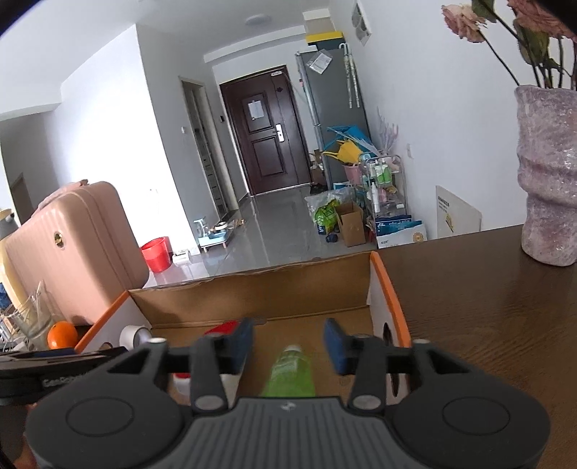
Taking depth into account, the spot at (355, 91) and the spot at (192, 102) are 218 cm apart.
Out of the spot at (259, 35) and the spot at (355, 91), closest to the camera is the spot at (355, 91).
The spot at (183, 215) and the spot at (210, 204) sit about 72 cm from each other.
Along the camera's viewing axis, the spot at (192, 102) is 305 cm out.
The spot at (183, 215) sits 259 cm from the camera.
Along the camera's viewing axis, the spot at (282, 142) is 423 cm out.
